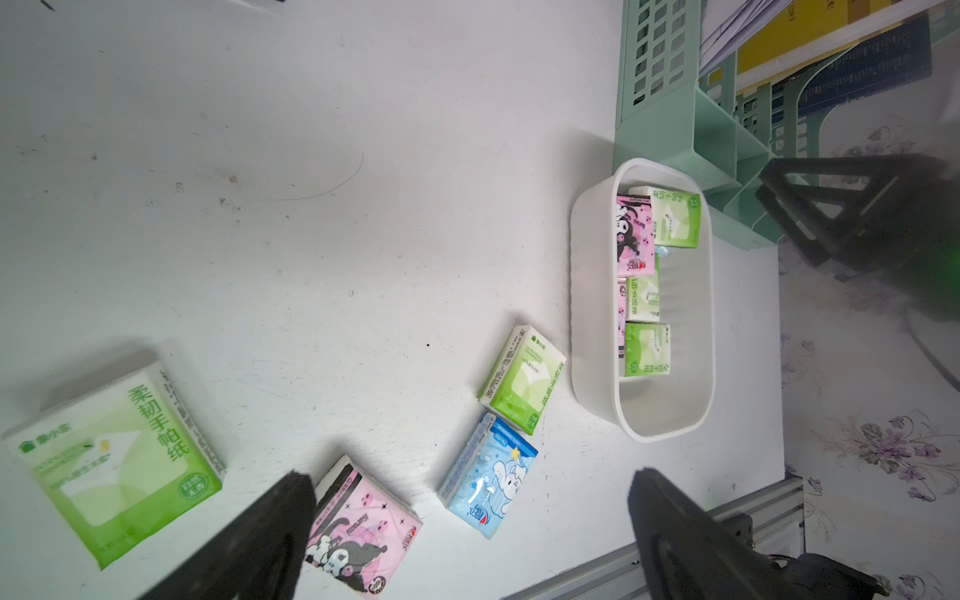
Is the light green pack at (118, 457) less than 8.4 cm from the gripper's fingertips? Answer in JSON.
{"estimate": false}
